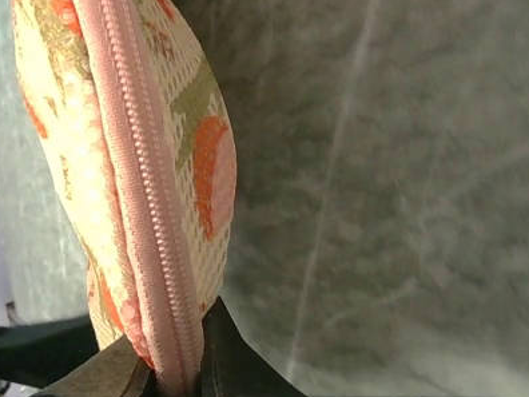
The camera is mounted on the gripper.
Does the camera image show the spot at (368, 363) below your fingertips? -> Yes.
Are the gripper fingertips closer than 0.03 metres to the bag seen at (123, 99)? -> No.
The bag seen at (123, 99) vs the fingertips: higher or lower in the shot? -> Higher.
